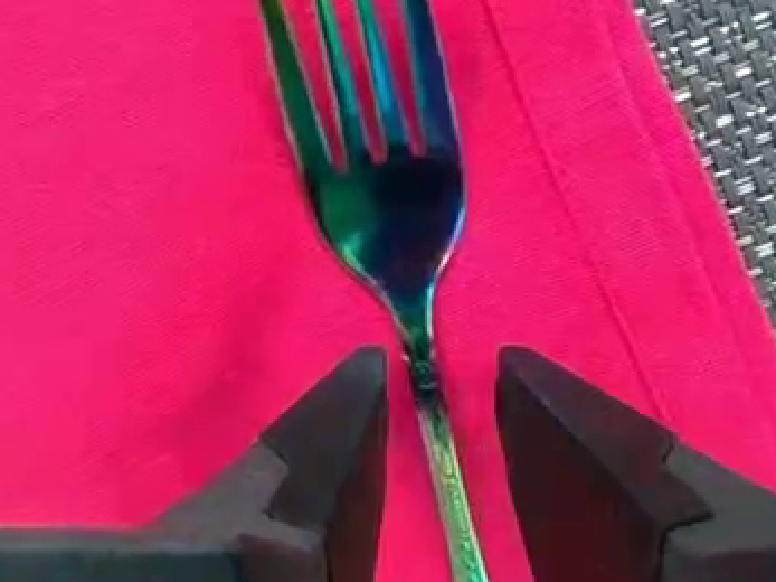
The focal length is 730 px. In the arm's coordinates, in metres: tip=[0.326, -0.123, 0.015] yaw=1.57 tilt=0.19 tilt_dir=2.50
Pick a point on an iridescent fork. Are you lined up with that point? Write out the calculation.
Iridescent fork: at (399, 218)
Spot straight below the gripper: (444, 376)
Offset right in the image ≈ -0.007 m
Offset up in the image ≈ 0.024 m
Image right, in the arm's axes = (cos(yaw), sin(yaw)) = (cos(1.57), sin(1.57)) = (0.001, 1.000)
Image up, in the arm's axes = (-sin(yaw), cos(yaw)) = (-1.000, 0.001)
Move = offset right × image right + offset up × image up = -0.007 × (0.001, 1.000) + 0.024 × (-1.000, 0.001) = (-0.024, -0.007) m
Target = tip + move = (0.326, -0.123) + (-0.024, -0.007) = (0.302, -0.130) m
Distance to move = √((-0.024)² + (-0.007)²) = 0.025 m
Lined up (within 0.02 m)? 0.025 ≥ 0.02, so no
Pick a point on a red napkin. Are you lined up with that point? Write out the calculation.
Red napkin: at (106, 177)
Spot straight below the gripper: (444, 376)
Offset right in the image ≈ -0.050 m
Offset up in the image ≈ 0.030 m
Image right, in the arm's axes = (cos(yaw), sin(yaw)) = (cos(1.57), sin(1.57)) = (0.001, 1.000)
Image up, in the arm's axes = (-sin(yaw), cos(yaw)) = (-1.000, 0.001)
Move = offset right × image right + offset up × image up = -0.050 × (0.001, 1.000) + 0.030 × (-1.000, 0.001) = (-0.030, -0.050) m
Target = tip + move = (0.326, -0.123) + (-0.030, -0.050) = (0.296, -0.173) m
Distance to move = √((-0.030)² + (-0.050)²) = 0.058 m
Lined up (within 0.02 m)? 0.058 ≥ 0.02, so no
